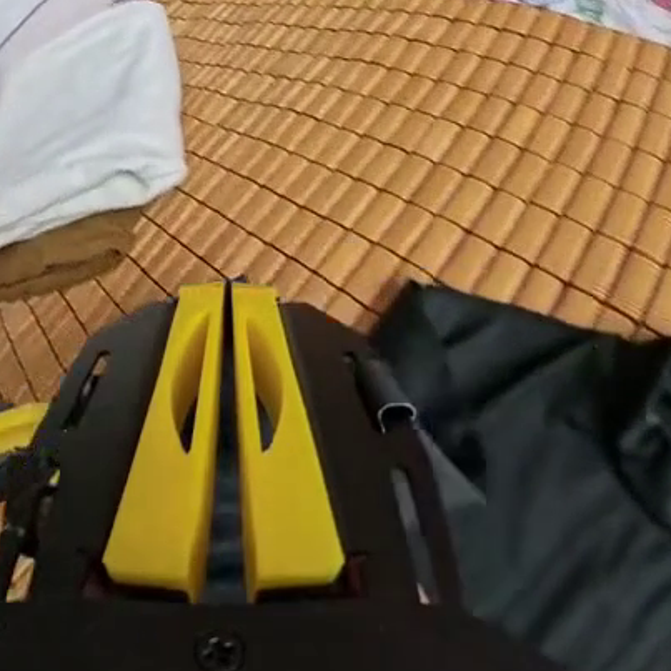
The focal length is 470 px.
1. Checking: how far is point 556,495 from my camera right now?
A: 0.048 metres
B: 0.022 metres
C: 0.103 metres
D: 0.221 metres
D: 0.221 metres
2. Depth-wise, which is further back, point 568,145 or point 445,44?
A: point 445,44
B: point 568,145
A: point 445,44
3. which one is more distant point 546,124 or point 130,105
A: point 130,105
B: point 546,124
A: point 130,105
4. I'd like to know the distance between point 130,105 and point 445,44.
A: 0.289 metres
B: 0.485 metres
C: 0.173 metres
A: 0.289 metres
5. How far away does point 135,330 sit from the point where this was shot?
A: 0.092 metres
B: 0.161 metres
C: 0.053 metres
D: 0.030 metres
A: 0.092 metres
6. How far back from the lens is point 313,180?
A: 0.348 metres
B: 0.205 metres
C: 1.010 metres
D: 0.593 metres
A: 0.348 metres
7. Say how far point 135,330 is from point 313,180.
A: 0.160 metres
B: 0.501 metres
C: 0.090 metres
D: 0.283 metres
D: 0.283 metres
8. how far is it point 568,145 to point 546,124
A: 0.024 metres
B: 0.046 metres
A: 0.024 metres
